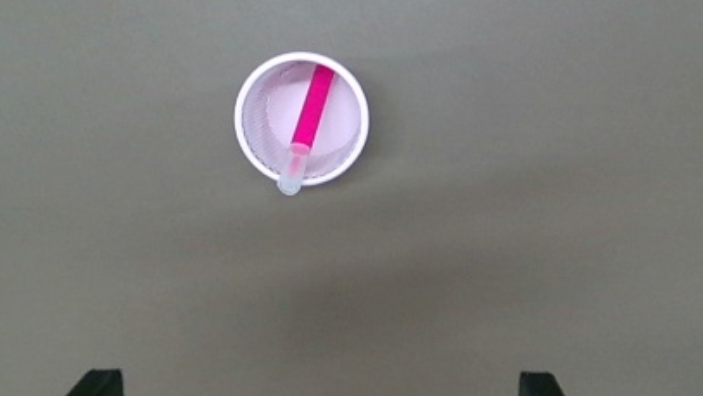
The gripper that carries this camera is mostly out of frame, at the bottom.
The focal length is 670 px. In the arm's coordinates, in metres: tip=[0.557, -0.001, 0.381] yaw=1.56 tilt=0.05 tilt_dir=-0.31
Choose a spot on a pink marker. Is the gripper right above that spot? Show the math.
Pink marker: at (289, 182)
Going straight down, the gripper lands at: (361, 145)
Gap right in the picture ~ -0.045 m
Gap up in the picture ~ -0.006 m
Picture right, in the arm's axes = (cos(yaw), sin(yaw)) = (cos(1.56), sin(1.56)) = (0.011, 1.000)
Picture up, in the arm's axes = (-sin(yaw), cos(yaw)) = (-1.000, 0.011)
Move = gap right * picture right + gap up * picture up = -0.045 * (0.011, 1.000) + (-0.006) * (-1.000, 0.011) = (0.006, -0.045) m
Target = tip + move = (0.557, -0.001) + (0.006, -0.045) = (0.563, -0.046) m
Length of the move = sqrt(0.006**2 + (-0.045)**2) = 0.045 m
Lined up (within 0.02 m)? 0.045 >= 0.02, so no
